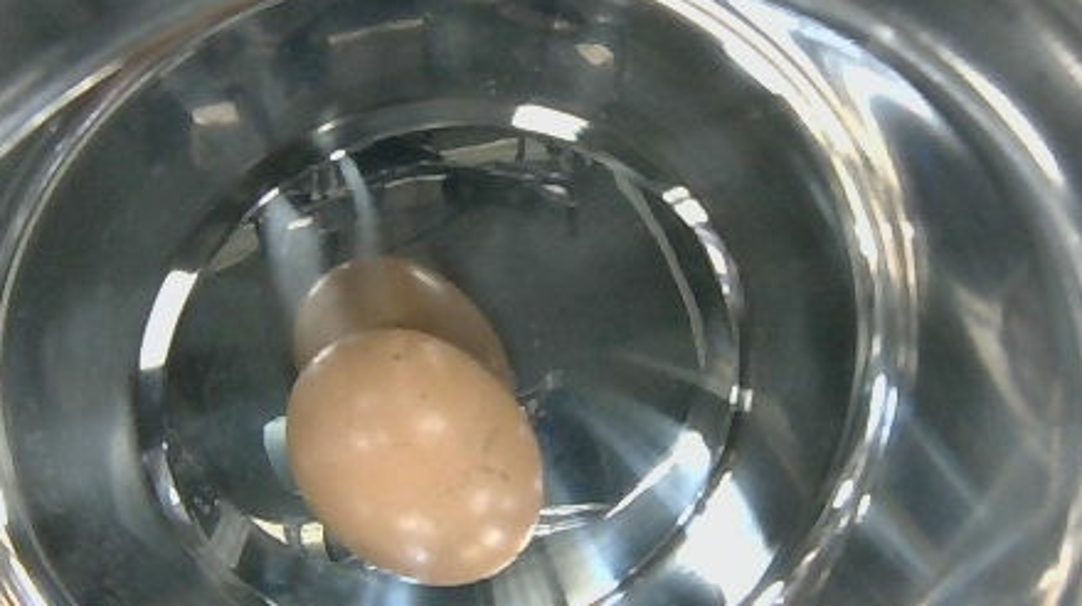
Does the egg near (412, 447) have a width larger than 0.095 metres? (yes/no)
no
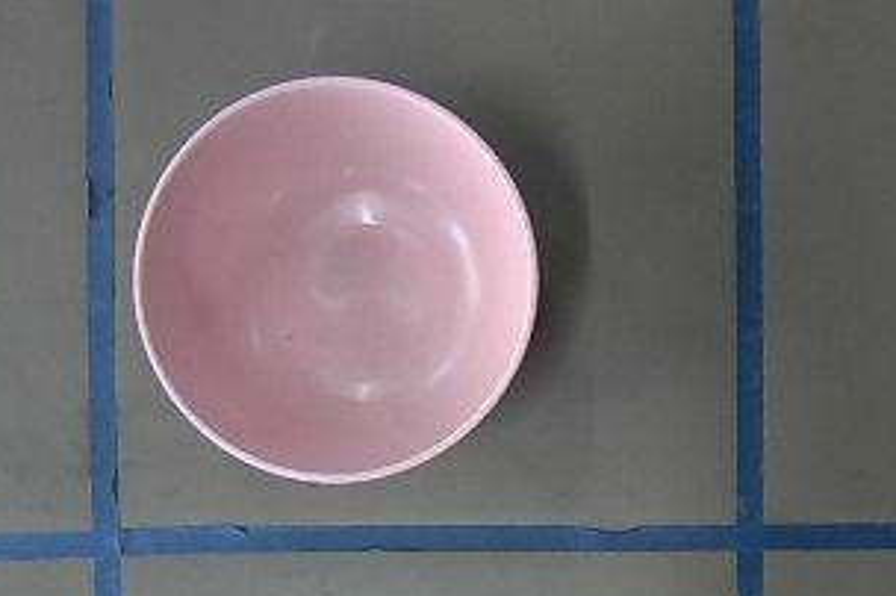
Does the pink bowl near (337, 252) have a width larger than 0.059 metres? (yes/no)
yes
